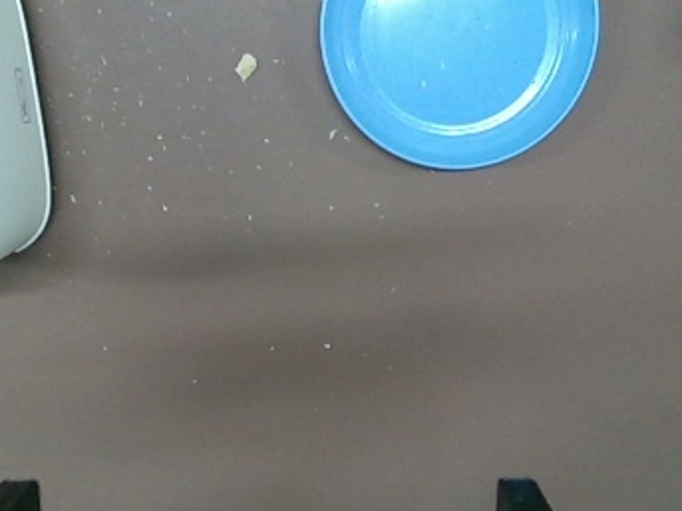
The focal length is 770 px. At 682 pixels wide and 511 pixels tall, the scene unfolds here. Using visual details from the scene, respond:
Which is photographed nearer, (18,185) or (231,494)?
(18,185)

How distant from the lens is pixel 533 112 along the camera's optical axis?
1.863 feet

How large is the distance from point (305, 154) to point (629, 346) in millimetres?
304

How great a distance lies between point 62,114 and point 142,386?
22.5 cm

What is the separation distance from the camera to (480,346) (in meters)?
0.628

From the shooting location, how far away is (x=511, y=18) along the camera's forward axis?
554 millimetres

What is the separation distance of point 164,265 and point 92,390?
0.122 meters

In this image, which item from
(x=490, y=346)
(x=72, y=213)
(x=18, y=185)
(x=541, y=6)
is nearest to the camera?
(x=18, y=185)

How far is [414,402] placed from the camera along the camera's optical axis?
638 mm

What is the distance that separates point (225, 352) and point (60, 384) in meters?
0.137

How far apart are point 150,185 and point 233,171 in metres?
0.065

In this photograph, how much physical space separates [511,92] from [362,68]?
4.42 inches

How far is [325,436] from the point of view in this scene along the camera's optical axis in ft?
2.107

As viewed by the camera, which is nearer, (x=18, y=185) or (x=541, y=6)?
(x=18, y=185)

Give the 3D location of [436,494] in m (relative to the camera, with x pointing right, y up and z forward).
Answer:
(0.079, -0.198, 0.660)

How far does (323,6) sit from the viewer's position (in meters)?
0.533

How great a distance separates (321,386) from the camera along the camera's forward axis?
24.84 inches

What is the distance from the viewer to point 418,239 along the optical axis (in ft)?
1.977

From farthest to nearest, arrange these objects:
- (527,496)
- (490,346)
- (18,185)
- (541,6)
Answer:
1. (490,346)
2. (541,6)
3. (18,185)
4. (527,496)

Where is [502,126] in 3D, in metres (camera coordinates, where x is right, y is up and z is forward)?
(0.120, 0.097, 0.572)

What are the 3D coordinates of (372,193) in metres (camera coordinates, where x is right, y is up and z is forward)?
(0.024, 0.048, 0.592)

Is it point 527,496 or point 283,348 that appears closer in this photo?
point 527,496

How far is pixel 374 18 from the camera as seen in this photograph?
1.801 ft
